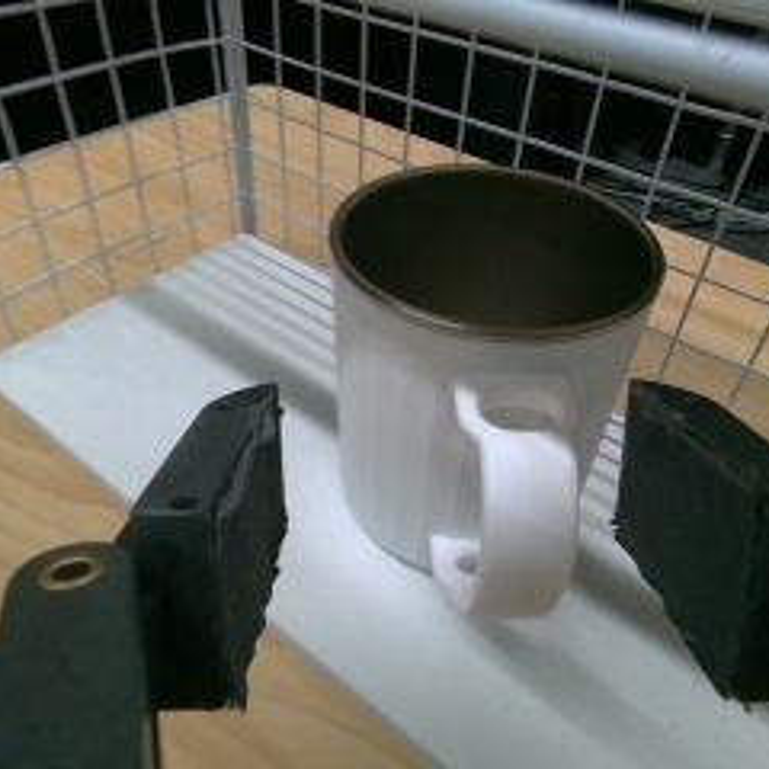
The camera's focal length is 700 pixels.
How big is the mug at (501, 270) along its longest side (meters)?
0.127 m

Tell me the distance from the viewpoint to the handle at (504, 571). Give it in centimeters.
14.6 cm

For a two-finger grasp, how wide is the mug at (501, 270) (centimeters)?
7.2 cm

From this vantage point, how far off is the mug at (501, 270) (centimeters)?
23.5 cm

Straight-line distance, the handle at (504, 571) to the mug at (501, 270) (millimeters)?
118 mm

